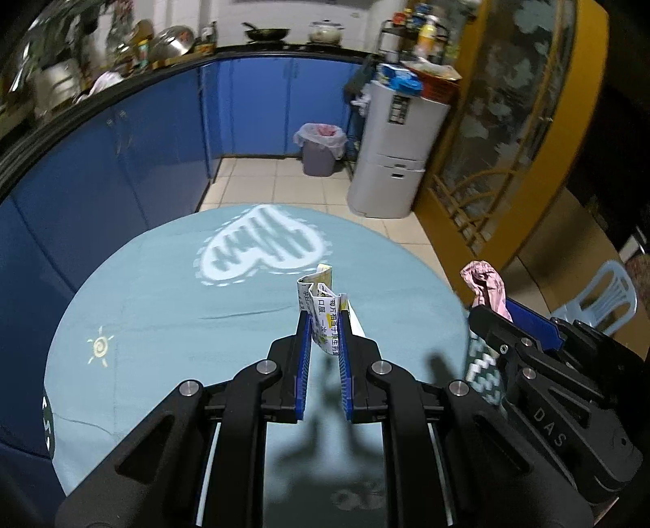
Could you estimate how far the spot at pixel (480, 187) is from the camera? Reply in plain English. Roughly 33.5 inches.
Q: distance between the spot at pixel (149, 306) and the spot at pixel (332, 107)? Reply in plain English. It comes to 61.7 inches.
Which is farther from the spot the photo was taken from, the spot at pixel (154, 182) or the spot at pixel (149, 306)? Reply in plain English. the spot at pixel (154, 182)
